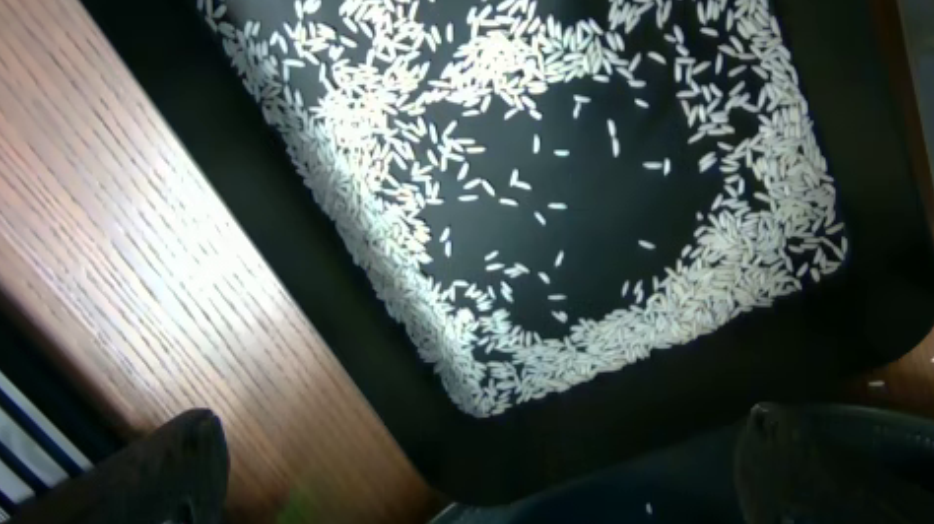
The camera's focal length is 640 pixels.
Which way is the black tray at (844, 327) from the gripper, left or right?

Right.

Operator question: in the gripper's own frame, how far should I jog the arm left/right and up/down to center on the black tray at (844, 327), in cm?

12.8 cm to the right; 6.4 cm down.

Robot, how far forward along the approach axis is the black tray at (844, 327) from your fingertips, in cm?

11.6 cm.

